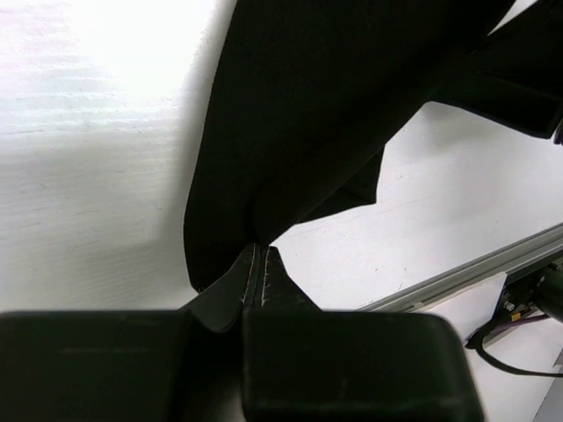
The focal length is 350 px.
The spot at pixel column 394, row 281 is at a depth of 0.31 m.
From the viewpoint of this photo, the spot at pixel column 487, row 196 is 0.33 m away.
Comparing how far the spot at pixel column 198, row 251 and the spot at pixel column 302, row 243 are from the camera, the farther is the spot at pixel column 302, row 243.
